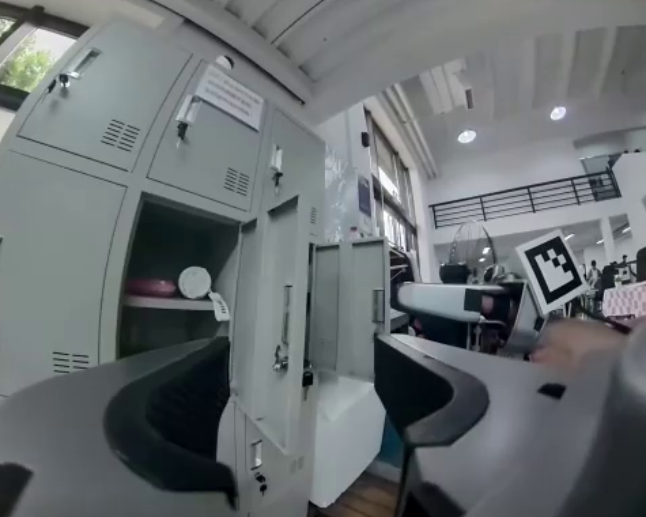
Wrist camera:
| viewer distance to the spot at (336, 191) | 981 millimeters |
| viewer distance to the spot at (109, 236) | 256 millimeters |
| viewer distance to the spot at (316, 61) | 1218 millimeters |
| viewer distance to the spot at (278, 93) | 1231 millimeters |
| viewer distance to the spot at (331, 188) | 921 millimeters |
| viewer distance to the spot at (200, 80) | 380 millimeters |
